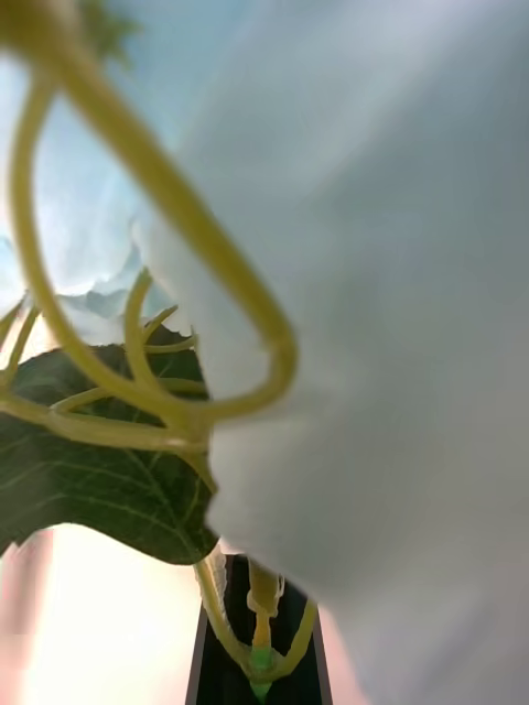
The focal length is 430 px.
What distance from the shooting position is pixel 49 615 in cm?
29.2

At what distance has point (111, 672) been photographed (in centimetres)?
28.8

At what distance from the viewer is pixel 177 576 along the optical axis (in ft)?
0.961

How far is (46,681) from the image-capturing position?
288 mm

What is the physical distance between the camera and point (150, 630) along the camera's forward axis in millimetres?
290

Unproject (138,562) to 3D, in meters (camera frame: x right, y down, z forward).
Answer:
(-0.085, 0.144, 0.294)

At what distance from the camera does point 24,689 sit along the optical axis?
28.8 cm

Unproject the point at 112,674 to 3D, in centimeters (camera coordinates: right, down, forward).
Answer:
(-10.1, 21.8, 28.8)

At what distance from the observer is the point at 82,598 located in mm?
293

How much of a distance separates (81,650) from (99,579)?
48 mm

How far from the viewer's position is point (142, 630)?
290mm
